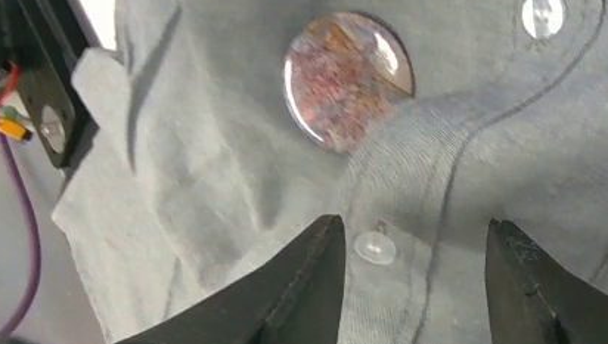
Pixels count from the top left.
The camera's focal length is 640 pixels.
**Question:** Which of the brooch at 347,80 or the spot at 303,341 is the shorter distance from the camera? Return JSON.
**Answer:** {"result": "spot at 303,341"}

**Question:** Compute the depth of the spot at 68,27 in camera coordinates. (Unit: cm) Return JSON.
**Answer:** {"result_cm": 38.7}

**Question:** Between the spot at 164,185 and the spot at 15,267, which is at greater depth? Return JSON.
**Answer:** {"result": "spot at 15,267"}

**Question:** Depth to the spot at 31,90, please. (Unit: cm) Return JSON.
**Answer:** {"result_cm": 43.9}

